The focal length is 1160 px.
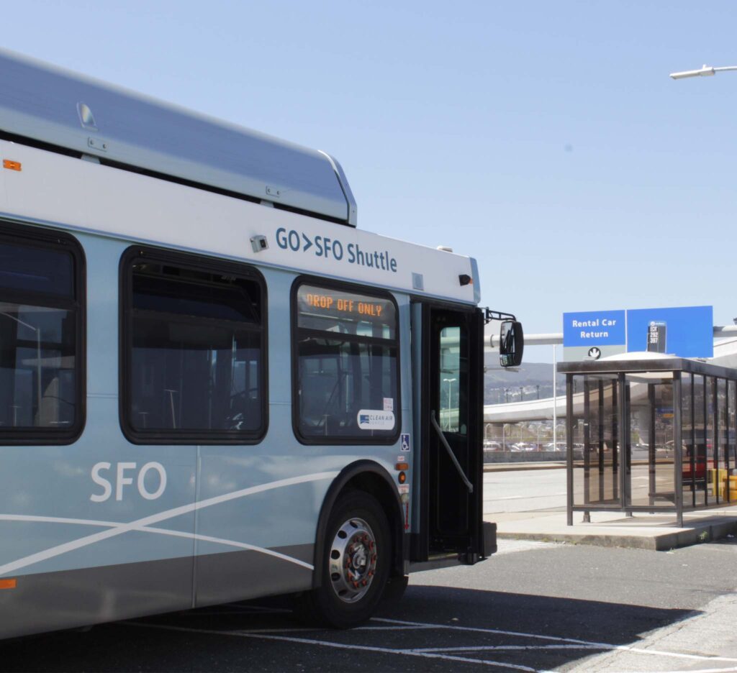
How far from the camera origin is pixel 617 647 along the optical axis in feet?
26.4

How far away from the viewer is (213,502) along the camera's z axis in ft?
23.8

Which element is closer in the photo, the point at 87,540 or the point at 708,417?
the point at 87,540

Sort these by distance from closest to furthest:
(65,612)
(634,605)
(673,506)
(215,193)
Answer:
1. (65,612)
2. (215,193)
3. (634,605)
4. (673,506)

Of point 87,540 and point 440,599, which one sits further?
point 440,599

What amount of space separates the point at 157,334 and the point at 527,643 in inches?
134

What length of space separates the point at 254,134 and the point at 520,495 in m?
21.7

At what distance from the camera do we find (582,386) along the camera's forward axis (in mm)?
17328

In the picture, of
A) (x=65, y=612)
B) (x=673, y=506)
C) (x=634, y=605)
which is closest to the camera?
(x=65, y=612)

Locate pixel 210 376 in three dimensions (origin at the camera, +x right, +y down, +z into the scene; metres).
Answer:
(-1.01, 0.25, 7.41)

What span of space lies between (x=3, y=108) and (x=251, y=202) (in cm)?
208

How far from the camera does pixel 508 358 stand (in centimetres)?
1048

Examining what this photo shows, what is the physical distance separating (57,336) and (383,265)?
347 cm

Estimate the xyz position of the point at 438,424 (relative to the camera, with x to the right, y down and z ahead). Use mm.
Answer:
(607, 763, 10062)

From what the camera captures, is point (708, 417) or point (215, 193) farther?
point (708, 417)

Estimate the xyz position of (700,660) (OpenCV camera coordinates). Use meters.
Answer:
(2.18, 2.13, 7.65)

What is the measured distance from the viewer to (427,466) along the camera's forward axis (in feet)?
31.1

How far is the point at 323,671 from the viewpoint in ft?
23.0

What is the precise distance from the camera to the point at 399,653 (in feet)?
25.3

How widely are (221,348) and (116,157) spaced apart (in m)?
1.37

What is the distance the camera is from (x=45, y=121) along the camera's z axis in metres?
6.71

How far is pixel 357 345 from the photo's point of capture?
877 cm

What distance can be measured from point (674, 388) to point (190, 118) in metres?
10.6
